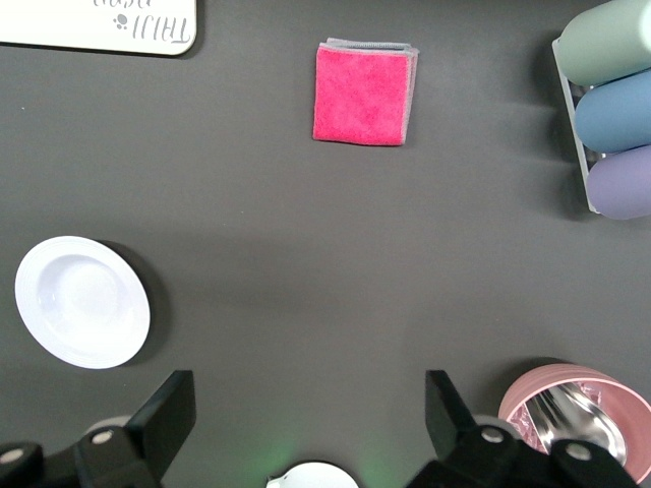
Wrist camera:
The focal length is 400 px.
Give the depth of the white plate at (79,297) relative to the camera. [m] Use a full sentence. In this image, the depth of the white plate at (79,297) is roughly 0.628 meters.
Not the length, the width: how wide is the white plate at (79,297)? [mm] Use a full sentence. From the image, the width of the white plate at (79,297) is estimated at 221 millimeters.
